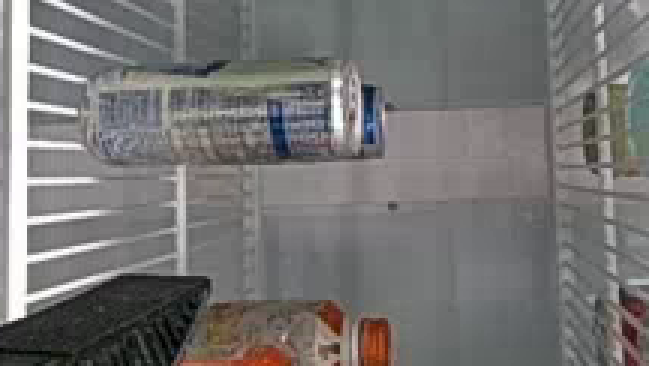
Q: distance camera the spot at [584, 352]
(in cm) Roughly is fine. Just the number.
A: 50
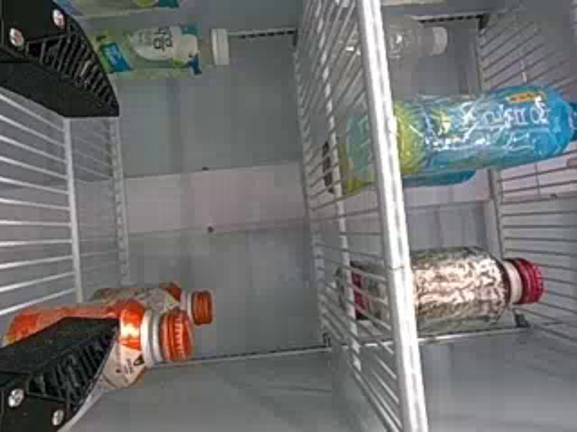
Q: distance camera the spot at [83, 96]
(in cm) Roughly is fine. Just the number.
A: 15
